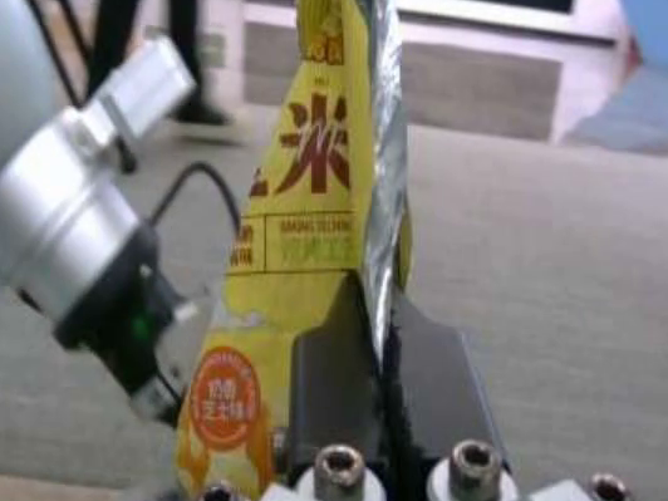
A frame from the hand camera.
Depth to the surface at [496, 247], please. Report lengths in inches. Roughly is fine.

It's roughly 69 inches from the lens.

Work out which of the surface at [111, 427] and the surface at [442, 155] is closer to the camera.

That would be the surface at [111, 427].

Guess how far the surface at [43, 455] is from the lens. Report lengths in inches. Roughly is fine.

Depth: 35 inches.

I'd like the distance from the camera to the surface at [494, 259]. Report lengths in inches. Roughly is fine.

Depth: 66 inches.

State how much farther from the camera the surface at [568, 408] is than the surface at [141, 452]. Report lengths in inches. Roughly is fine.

Around 8 inches deeper.

